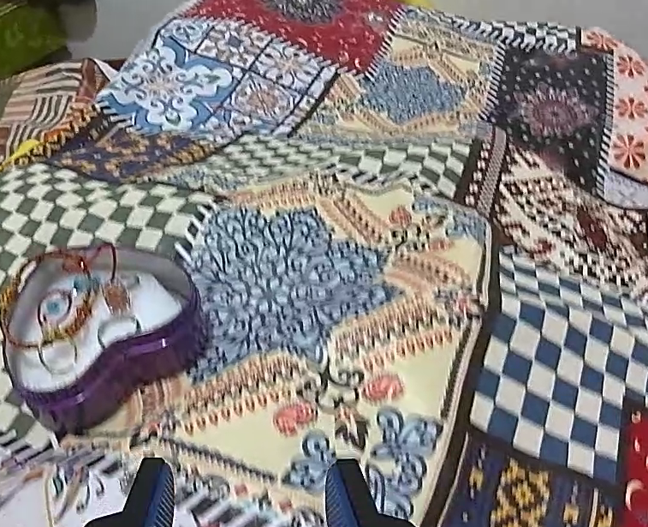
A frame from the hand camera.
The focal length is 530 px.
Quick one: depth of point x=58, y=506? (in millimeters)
around 166 mm
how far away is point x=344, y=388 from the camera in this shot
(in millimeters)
around 213 mm
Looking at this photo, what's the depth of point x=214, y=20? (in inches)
around 22.8 in
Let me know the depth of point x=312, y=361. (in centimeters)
around 22.1 cm
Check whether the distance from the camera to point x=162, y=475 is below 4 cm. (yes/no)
no
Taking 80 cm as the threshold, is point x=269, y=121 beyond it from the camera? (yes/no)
no
